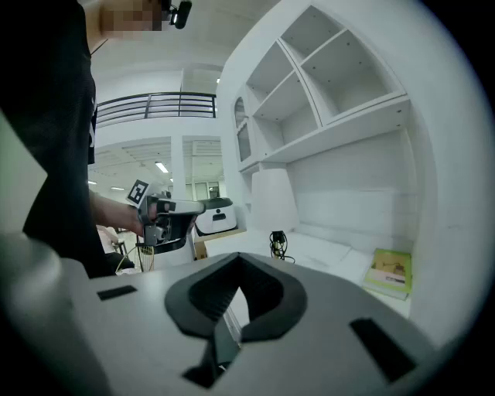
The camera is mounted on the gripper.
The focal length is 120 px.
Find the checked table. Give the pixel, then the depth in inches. I'd need a view that shows the checked table, and this one doesn't.
